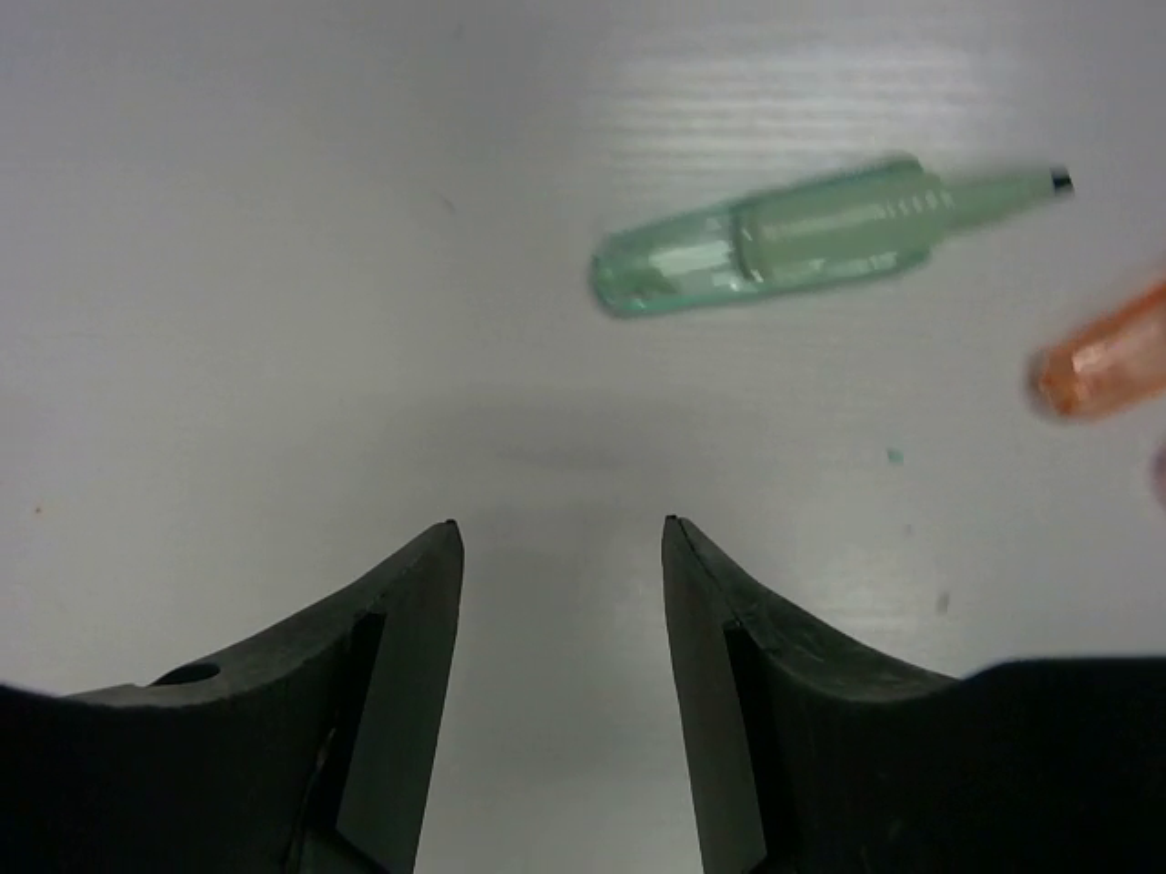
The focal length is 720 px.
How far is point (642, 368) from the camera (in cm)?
20.3
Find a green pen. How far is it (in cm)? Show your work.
Position in the image: (868, 223)
Opposite edges: (596, 294), (1065, 170)
Span in pixels = sqrt((1065 - 596)^2 + (294 - 170)^2) = 485 px
True span: about 12.5 cm
Distance from the camera = focal length * true span / span in pixels = 720 * 12.5 / 485 = 18.6 cm
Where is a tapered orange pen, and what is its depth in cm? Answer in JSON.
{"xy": [1106, 368], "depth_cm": 18.5}
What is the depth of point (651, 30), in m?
0.185
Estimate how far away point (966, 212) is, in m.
0.184
